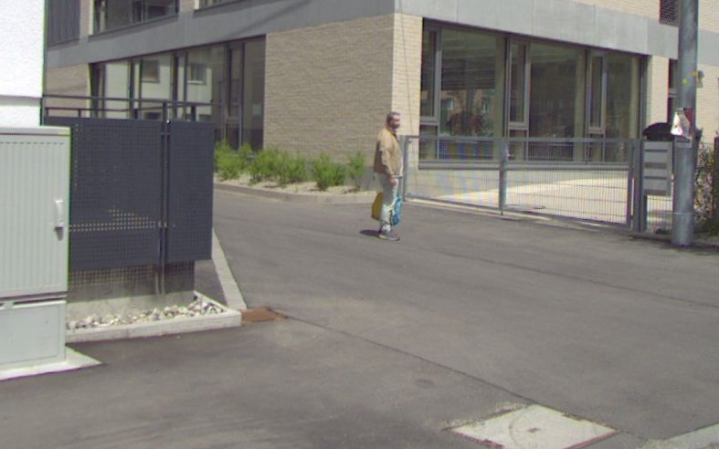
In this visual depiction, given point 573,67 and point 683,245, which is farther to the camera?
point 573,67

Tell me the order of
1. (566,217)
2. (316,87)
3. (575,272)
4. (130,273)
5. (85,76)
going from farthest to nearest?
(85,76) → (316,87) → (566,217) → (575,272) → (130,273)

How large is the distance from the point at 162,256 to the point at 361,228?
22.1 ft

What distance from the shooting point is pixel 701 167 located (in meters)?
12.5

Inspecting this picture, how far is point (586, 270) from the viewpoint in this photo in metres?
10.1

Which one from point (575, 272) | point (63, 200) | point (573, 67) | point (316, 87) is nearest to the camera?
point (63, 200)

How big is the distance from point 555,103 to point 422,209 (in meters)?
12.4

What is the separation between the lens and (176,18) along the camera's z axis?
83.5ft

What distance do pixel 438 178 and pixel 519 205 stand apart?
3403 mm

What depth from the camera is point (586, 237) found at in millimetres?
12690

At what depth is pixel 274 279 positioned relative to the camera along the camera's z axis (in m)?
8.86

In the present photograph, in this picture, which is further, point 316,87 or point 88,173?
point 316,87

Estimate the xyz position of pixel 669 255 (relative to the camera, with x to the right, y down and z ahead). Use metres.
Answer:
(3.66, 0.34, 11.26)

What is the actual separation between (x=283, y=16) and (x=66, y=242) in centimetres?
1571

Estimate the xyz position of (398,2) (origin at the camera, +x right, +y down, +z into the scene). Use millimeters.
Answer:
(762, -4197, 17634)

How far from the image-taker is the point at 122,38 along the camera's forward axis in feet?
94.4

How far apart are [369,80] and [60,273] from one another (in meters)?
13.0

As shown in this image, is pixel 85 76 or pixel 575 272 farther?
pixel 85 76

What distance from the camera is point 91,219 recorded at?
20.1 feet

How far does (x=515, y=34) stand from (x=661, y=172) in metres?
8.24

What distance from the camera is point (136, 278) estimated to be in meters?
6.50

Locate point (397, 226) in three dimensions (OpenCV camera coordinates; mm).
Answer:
(544, 24, 13456)

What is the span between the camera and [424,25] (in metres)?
18.3
